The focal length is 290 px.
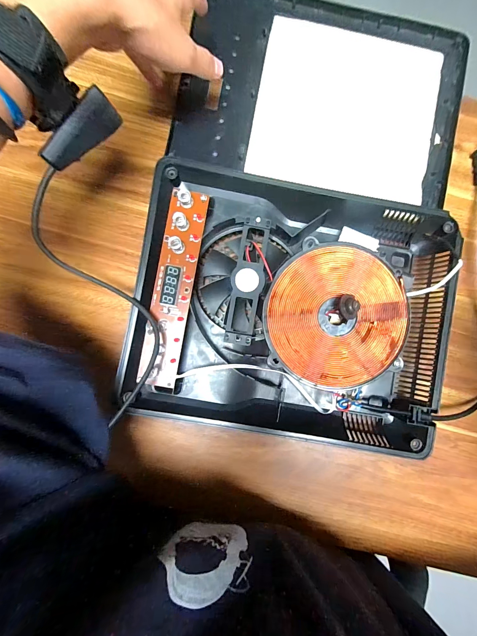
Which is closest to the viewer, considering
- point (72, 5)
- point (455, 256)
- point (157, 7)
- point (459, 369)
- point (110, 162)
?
point (72, 5)

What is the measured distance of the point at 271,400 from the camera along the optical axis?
13.23 inches

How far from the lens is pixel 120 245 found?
14.96 inches

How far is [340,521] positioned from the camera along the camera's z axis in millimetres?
334

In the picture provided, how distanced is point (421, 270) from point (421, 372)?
0.128 meters

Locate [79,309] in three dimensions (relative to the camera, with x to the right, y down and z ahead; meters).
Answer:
(-0.188, -0.006, 0.373)

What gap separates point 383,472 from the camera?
33.2cm

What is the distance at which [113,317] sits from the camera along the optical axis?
0.374 meters

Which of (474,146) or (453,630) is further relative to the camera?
(453,630)

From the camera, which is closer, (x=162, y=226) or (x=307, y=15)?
(x=162, y=226)

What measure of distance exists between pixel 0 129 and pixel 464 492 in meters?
0.572

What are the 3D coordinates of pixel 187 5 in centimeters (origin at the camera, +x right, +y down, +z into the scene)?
(-4.1, -26.9, 28.4)

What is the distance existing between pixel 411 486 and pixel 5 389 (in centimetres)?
42.4

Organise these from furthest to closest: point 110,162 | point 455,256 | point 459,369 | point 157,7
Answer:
point 110,162
point 459,369
point 455,256
point 157,7

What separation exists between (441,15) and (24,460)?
257.9cm

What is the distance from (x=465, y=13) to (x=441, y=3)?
0.457 feet

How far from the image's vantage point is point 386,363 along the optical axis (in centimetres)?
30.0

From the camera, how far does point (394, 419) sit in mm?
320

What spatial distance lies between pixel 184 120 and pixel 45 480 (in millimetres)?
408

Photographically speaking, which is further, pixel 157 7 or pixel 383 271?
pixel 383 271

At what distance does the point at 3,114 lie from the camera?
211 mm

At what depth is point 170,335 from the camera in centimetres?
31.5

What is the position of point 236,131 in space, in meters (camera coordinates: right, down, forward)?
(0.001, -0.228, 0.386)
